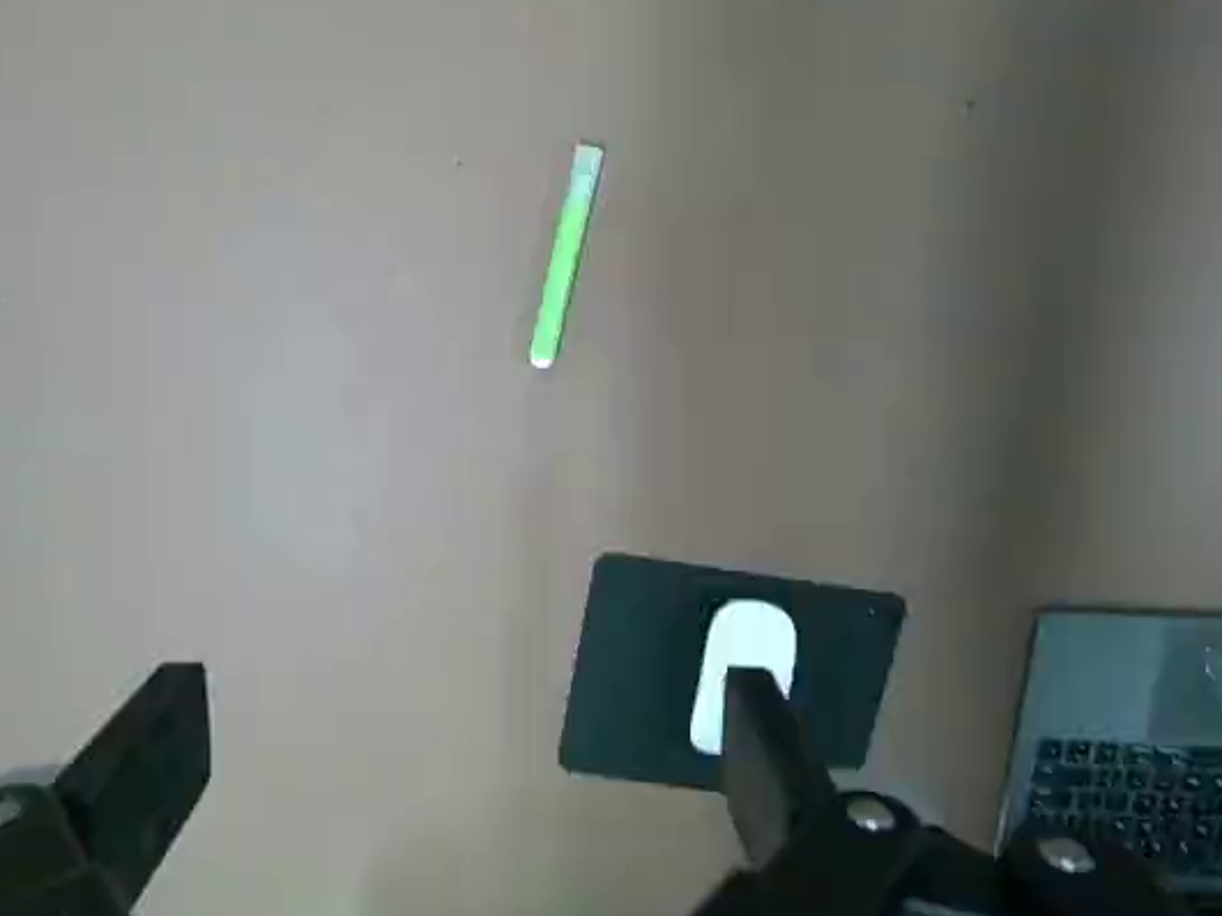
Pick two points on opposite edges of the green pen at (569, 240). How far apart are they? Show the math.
Physical size ≈ 13.7 cm
Edges: (541, 368), (591, 143)
Size in the image = sqrt((591 - 541)^2 + (368 - 143)^2) = 230 px
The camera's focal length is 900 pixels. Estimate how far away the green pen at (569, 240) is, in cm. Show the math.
Distance = focal length * physical size / size in the image = 900 * 13.7 / 230 = 53.6 cm
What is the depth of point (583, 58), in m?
0.516
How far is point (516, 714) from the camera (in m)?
0.605
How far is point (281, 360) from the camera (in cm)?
55.5
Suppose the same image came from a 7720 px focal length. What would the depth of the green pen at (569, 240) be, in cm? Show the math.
Distance = focal length * physical size / size in the image = 7720 * 13.7 / 230 = 459.8 cm
